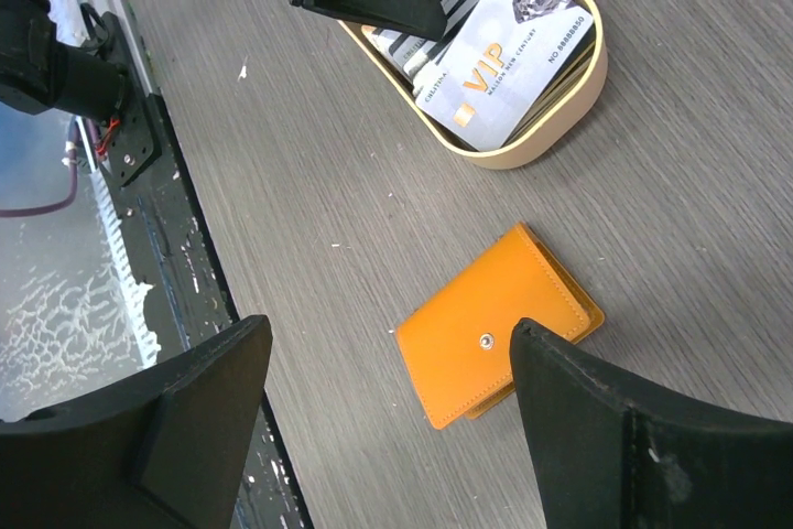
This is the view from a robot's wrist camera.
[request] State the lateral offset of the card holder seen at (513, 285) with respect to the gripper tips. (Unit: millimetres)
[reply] Right: 67 millimetres.
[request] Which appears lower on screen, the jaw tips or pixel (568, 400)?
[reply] Pixel (568, 400).
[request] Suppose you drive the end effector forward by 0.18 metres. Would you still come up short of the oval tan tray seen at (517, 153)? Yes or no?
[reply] No.
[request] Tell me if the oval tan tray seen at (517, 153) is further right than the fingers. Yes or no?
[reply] Yes.
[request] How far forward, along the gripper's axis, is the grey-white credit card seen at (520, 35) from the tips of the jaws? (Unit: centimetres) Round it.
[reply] 17 centimetres.
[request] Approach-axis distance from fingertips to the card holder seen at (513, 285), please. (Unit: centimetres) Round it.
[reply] 8 centimetres.
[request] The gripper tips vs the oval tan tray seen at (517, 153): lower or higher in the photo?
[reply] Lower.
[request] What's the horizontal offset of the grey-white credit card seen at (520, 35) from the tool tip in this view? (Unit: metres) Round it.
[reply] Right: 0.07 metres.
